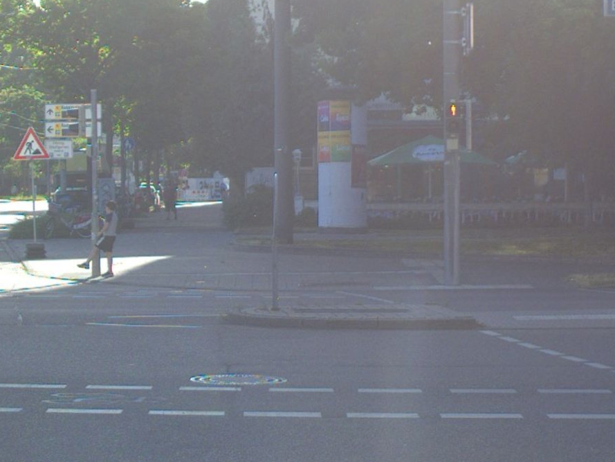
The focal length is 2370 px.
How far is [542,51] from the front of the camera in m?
44.8

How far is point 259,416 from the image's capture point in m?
16.4

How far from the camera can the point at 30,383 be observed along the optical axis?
18410mm

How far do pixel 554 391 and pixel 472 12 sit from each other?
22.8 meters

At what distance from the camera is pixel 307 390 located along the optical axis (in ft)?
60.1

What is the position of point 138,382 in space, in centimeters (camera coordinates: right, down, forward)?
(-133, 119, 1866)

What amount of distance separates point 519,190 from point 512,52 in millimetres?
31051

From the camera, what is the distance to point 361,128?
6638 cm

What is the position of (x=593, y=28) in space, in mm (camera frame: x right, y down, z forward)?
(5325, -3746, 44271)

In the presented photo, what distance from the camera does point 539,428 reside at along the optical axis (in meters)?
15.9

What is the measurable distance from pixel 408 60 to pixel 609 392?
27.7 metres

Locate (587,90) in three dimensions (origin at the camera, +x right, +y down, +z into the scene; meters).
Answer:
(5.62, -2.80, 47.70)

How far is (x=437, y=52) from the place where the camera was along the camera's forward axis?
150 feet

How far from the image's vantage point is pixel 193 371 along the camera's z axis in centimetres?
1982

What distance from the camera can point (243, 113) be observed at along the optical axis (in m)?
72.8
